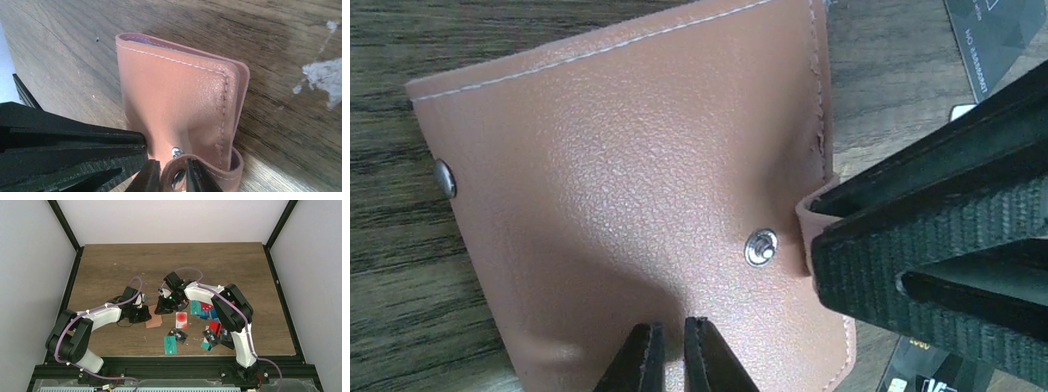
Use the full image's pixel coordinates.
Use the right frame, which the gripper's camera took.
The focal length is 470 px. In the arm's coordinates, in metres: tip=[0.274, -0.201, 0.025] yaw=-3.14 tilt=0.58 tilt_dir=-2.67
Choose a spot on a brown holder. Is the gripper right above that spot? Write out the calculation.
Brown holder: pixel (644, 163)
Spot straight below the gripper: (671, 346)
Offset right in the picture: about -0.007 m
Offset up in the picture: about 0.039 m
Picture right, in the arm's axes = (cos(yaw), sin(yaw)) = (cos(-3.14), sin(-3.14)) = (-1.000, -0.002)
Picture up, in the arm's axes = (-sin(yaw), cos(yaw)) = (0.002, -1.000)
Move = offset right * picture right + offset up * picture up = -0.007 * (-1.000, -0.002) + 0.039 * (0.002, -1.000) = (0.007, -0.039) m
New position = tip + move = (0.274, -0.201) + (0.007, -0.039) = (0.281, -0.240) m
Distance to move = sqrt(0.007^2 + (-0.039)^2) = 0.040 m
Lined up (within 0.02 m)? 0.040 >= 0.02, so no
